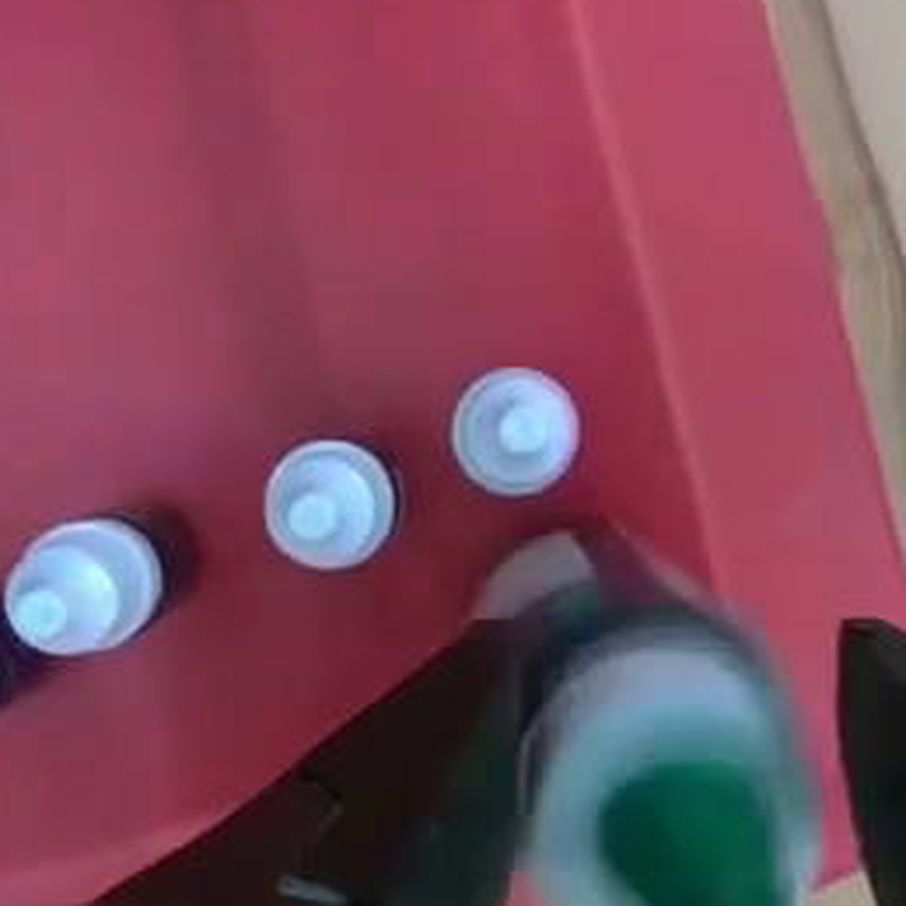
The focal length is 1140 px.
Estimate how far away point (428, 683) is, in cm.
8.9
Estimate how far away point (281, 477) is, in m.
0.151
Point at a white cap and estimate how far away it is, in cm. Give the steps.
Pixel: (330, 494)
Opposite edges: (267, 505), (393, 505)
Size in the image = 393 − 267 = 126 px
Real size ≈ 1.6 cm
Distance = focal length × real size / size in the image = 1140 × 1.6 / 126 = 14.5 cm
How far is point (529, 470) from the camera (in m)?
0.152
